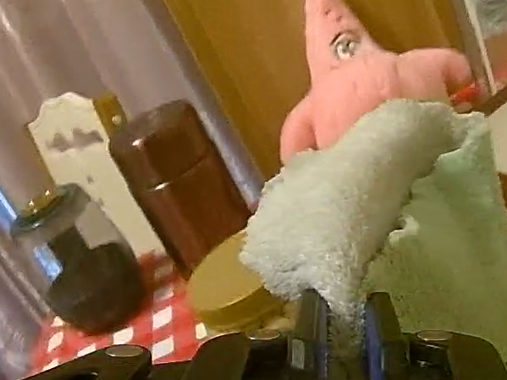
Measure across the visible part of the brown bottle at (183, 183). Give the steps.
Real size ≈ 10.5 cm
Edge pixels: (141, 207), (223, 162)
Size in the image = √((223 − 141)² + (207 − 162)²) = 94 px
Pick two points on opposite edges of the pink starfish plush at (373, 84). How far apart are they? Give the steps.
Real size ≈ 16.4 cm
Edge pixels: (310, 73), (449, 98)
Size in the image = √((449 − 310)² + (98 − 73)²) = 141 px
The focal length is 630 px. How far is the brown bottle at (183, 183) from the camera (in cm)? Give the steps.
Distance = focal length × real size ÷ size in the image = 630 × 10.5 ÷ 94 = 70.4 cm
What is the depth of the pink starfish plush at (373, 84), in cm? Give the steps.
Distance = focal length × real size ÷ size in the image = 630 × 16.4 ÷ 141 = 73.3 cm
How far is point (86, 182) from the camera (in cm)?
121.9
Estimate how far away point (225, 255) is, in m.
0.460
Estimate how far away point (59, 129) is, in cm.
119.2
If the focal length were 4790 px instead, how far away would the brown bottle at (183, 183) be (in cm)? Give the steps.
Distance = focal length × real size ÷ size in the image = 4790 × 10.5 ÷ 94 = 535.1 cm
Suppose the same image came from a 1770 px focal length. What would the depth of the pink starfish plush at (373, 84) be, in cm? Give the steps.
Distance = focal length × real size ÷ size in the image = 1770 × 16.4 ÷ 141 = 205.9 cm
